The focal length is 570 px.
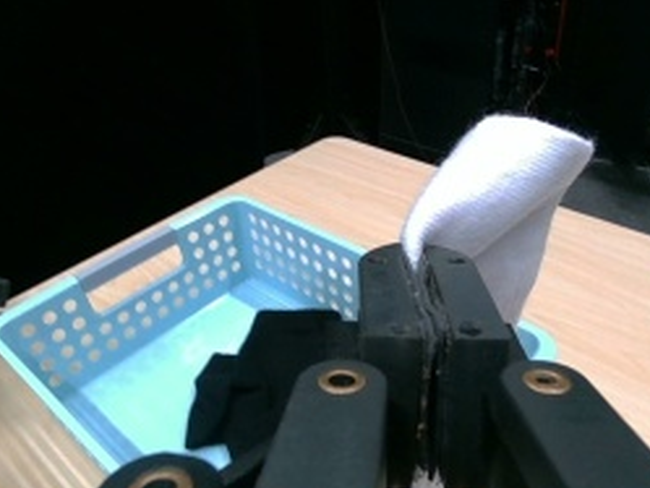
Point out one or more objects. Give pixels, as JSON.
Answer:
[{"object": "white cloth", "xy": [497, 191]}]

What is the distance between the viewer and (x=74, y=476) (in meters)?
0.369

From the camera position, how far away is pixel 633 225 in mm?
1555

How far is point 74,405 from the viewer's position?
0.414 metres

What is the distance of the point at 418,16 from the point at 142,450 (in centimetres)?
130.3

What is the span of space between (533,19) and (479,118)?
0.579 meters

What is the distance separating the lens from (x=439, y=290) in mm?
88

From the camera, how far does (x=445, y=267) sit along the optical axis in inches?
3.84

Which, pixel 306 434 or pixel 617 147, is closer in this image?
pixel 306 434

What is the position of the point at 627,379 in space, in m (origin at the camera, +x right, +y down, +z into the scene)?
(0.215, 0.097, 0.387)

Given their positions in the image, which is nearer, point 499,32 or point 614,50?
point 499,32

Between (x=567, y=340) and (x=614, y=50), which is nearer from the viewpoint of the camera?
(x=567, y=340)

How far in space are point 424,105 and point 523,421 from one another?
1571 mm

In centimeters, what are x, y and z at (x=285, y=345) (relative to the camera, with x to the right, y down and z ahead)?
(-2.8, 7.5, 42.1)

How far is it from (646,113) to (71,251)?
1.508m

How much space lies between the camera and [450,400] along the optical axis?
0.076m

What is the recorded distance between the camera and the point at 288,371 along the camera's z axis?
39.6 centimetres

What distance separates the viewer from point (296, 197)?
2.111 feet
